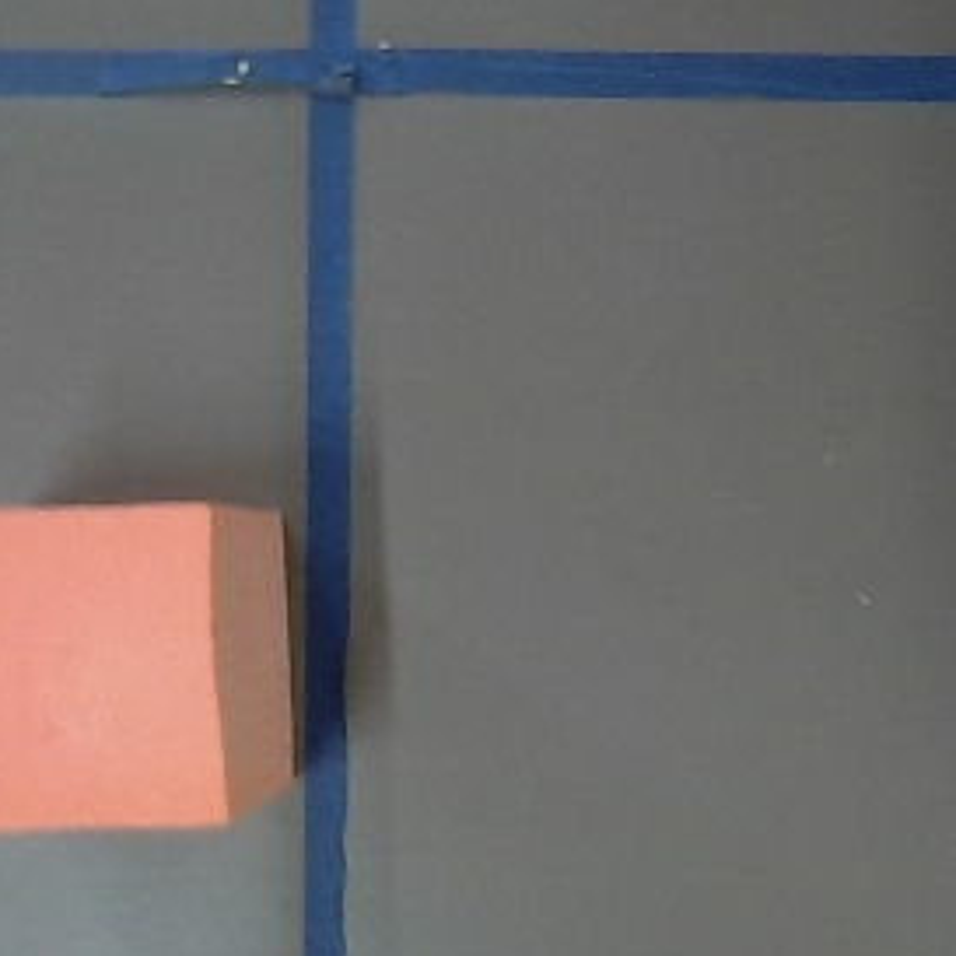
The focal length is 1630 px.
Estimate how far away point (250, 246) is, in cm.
36.0
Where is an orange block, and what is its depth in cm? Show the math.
Position in the image: (103, 642)
Opposite edges: (98, 509), (105, 827)
Span in pixels = sqrt((105 - 98)**2 + (827 - 509)**2) = 318 px
True span ~ 6.1 cm
Depth = focal length * true span / span in pixels = 1630 * 6.1 / 318 = 31.3 cm
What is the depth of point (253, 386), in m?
0.364
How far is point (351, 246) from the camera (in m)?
0.360
